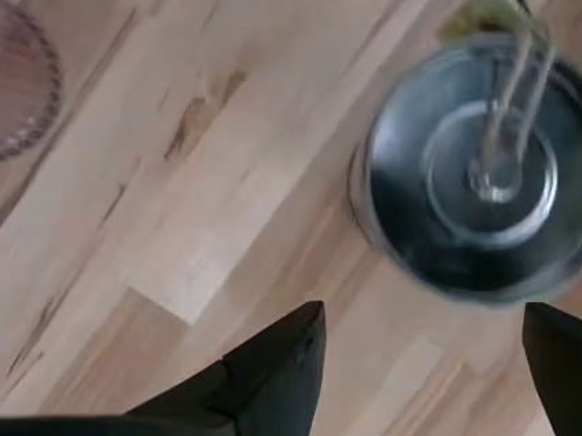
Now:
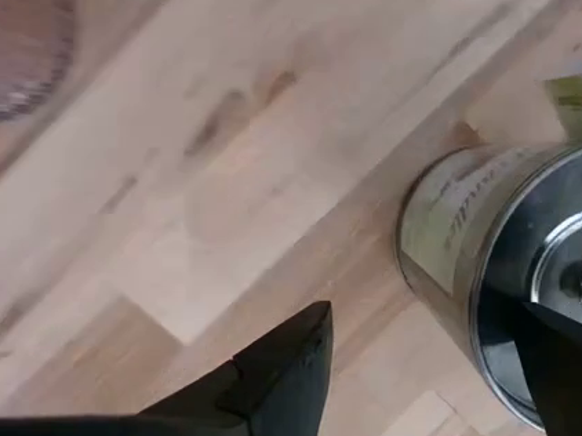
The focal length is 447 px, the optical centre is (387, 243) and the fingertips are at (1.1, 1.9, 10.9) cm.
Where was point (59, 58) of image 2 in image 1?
[51, 96]
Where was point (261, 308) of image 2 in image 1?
[251, 282]
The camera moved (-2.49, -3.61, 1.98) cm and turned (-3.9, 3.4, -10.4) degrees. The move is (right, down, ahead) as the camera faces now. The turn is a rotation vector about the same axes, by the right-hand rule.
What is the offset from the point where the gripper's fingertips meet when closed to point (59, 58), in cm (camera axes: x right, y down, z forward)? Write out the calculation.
Match in image 1: (51, 96)
Lens distortion: small
With the camera's turn undone = (51, 96) rotated by (3.9, -3.4, 10.4) degrees = (34, -13)
Parallax in y = -13 − 58 = -71 px
Pixels from centre = -13 − 243 = -256 px
Depth = (focal length × move down − pixels from centre × move ahead) / parallax = (447 × (-3.61) − (-256) × 1.98) / (-71) = (-1613.67 − (-506.88)) / (-71) = -1106.79 / (-71) = 15.6 cm
Right of the camera ≈ -11.7 cm
Down from the camera ≈ -6.5 cm
From the fingertips = (right, down, depth) − fingertips = (-11.7, -6.5, 15.6) − (1.1, 1.9, 10.9) = (-12.8, -8.4, 4.7) cm
Between the fingers? no
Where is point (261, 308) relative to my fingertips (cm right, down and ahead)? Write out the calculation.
Match in image 1: (251, 282)
Lens distortion: small
With the camera's turn undone = (251, 282) rotated by (3.9, -3.4, 10.4) degrees = (220, 224)
Parallax in y = 224 − 308 = -84 px
Pixels from centre = 224 − 243 = -19 px
Depth = (focal length × move down − pixels from centre × move ahead) / parallax = (447 × (-3.61) − (-19) × 1.98) / (-84) = (-1613.67 − (-37.62)) / (-84) = -1576.05 / (-84) = 18.8 cm
Right of the camera = (x − centre x) × depth / focal length = (261 − 387) × 18.8 / 447 = -5.3 cm
Down from the camera = (y − centre y) × depth / focal length = (308 − 243) × 18.8 / 447 = 2.7 cm
From the fingertips = (right, down, depth) − fingertips = (-5.3, 2.7, 18.8) − (1.1, 1.9, 10.9) = (-6.4, 0.8, 7.9) cm
Between the fingers? no
